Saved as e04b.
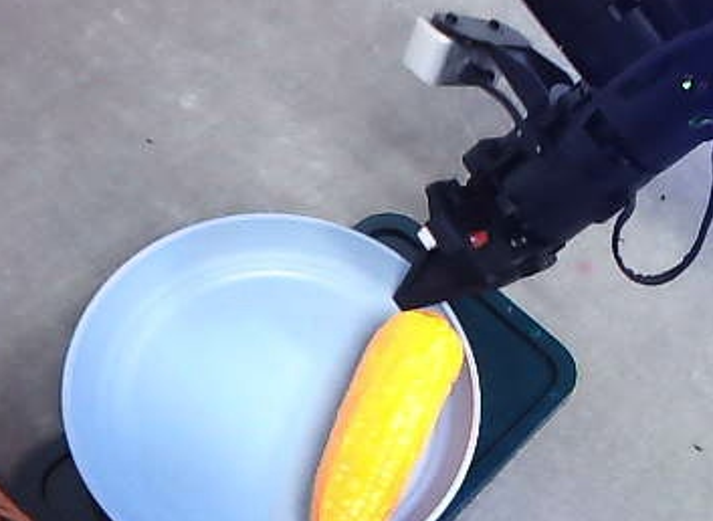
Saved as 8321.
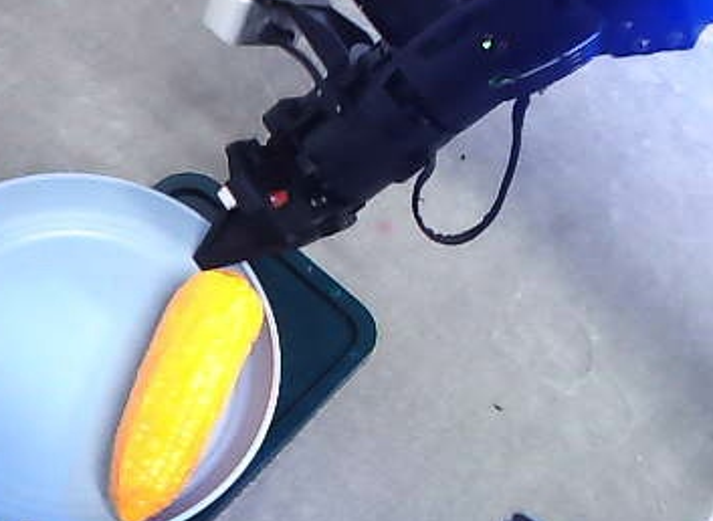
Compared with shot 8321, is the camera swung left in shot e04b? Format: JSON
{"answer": "yes"}

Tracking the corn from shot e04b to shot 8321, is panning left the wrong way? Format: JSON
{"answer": "no"}

